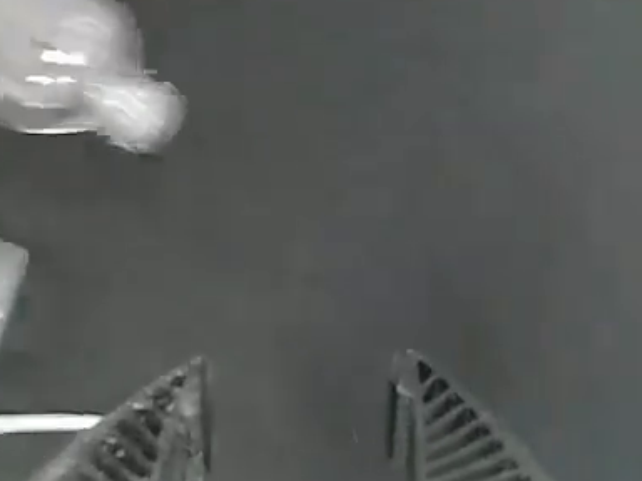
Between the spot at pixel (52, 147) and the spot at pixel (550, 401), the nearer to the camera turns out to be the spot at pixel (52, 147).
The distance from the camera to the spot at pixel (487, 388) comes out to 0.274m.
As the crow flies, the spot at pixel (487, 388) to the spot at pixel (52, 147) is 0.168m.
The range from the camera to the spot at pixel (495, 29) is 0.271m.
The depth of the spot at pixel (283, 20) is 0.239m.
